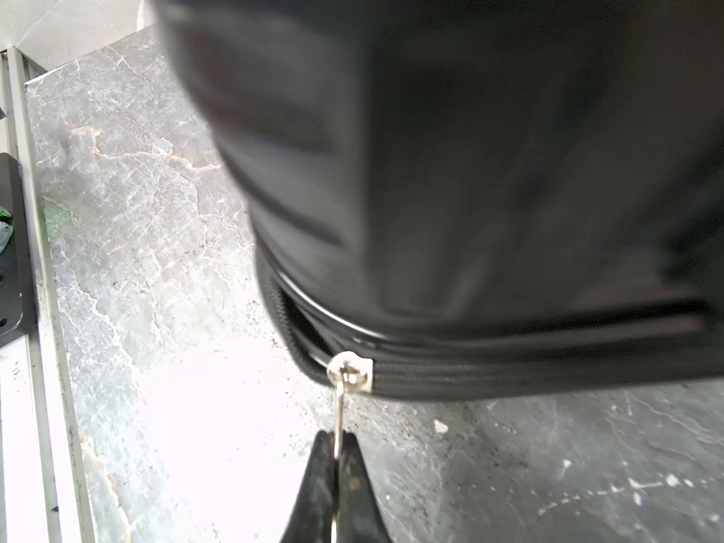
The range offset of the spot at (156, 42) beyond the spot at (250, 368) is 0.158 meters.
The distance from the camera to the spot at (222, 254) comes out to 0.231 meters.
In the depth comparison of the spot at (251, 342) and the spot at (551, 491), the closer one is the spot at (551, 491).
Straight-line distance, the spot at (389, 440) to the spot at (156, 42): 0.473 meters.
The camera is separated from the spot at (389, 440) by 0.175 meters.
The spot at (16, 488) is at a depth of 0.173 meters.
